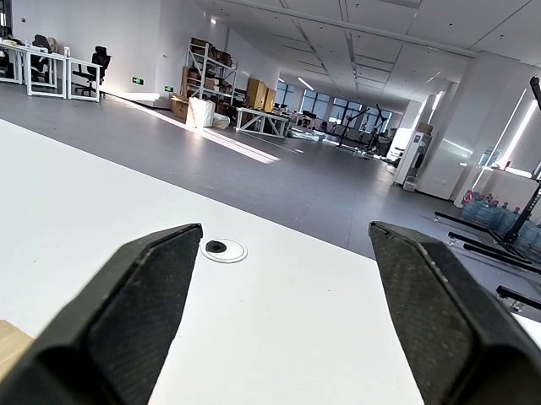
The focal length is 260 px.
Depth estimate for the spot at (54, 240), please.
10.8 in

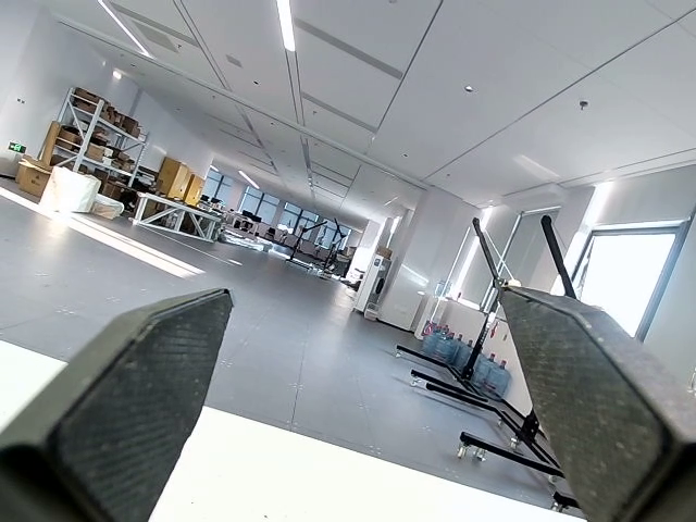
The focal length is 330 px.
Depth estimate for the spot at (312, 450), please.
14.6 in

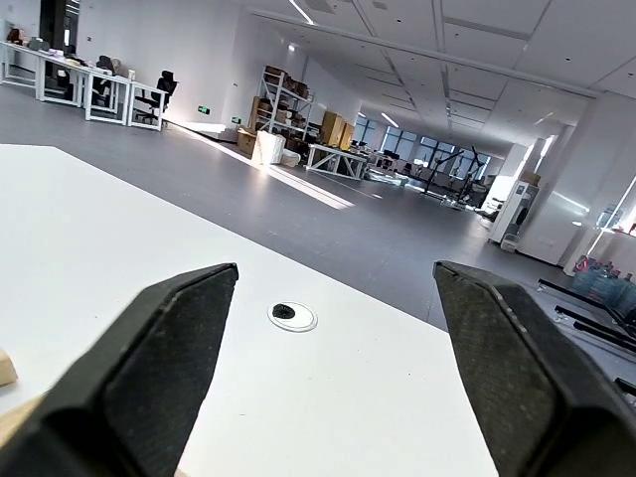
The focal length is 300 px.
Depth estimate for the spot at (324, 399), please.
10.0 in

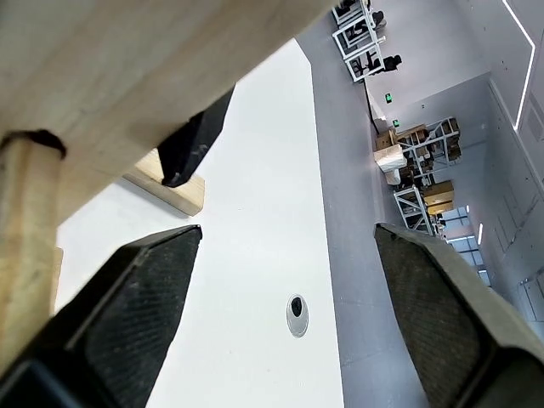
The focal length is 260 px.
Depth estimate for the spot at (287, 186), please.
15.7 in

